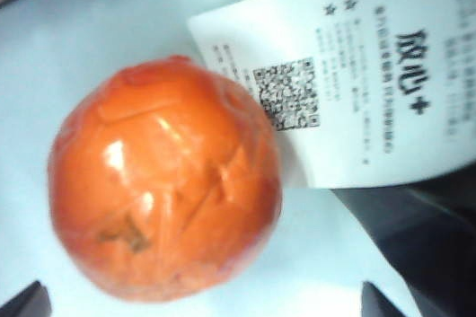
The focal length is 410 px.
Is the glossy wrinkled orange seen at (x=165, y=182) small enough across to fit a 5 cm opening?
no
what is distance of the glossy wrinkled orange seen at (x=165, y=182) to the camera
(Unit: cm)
10.5 cm.
